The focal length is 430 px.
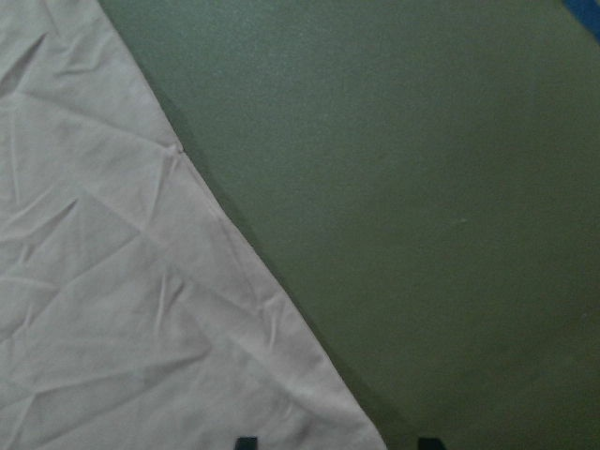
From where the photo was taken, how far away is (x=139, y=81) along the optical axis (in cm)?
18.2

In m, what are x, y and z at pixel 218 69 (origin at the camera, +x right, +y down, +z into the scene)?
(-0.034, -0.064, 0.180)

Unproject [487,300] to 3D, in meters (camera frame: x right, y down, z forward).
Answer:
(0.069, 0.028, 0.160)

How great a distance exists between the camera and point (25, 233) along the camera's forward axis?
178mm

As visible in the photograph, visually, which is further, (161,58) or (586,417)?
(161,58)

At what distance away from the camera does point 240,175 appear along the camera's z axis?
0.571 ft

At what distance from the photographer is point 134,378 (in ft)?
0.551

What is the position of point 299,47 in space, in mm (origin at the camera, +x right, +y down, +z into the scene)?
(-1, -72, 178)

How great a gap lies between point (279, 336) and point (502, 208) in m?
0.097

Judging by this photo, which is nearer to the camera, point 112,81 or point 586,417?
point 586,417

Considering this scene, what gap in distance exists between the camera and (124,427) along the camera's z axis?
166mm

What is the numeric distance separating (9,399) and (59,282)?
0.164 ft

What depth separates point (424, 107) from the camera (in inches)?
6.71

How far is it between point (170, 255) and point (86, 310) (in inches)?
1.58

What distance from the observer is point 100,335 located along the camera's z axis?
17.1cm

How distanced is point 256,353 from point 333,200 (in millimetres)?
66

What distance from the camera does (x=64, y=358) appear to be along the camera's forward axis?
171 mm

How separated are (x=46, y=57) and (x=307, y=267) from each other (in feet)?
0.474

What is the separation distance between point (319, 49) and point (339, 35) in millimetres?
10

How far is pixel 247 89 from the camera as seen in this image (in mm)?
178
